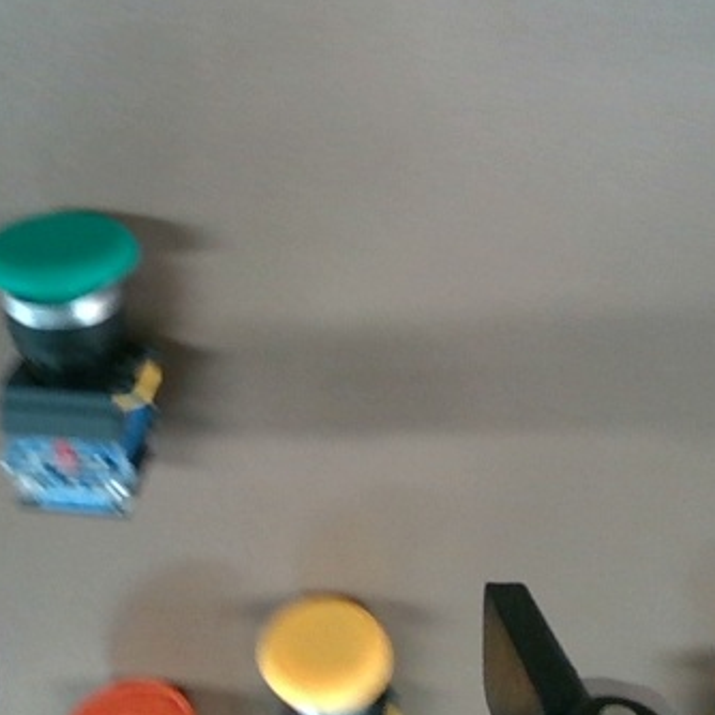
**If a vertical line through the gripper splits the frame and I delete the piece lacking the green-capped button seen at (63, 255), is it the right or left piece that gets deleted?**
right

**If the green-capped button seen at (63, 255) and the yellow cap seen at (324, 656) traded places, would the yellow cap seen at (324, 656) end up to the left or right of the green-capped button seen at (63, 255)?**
left

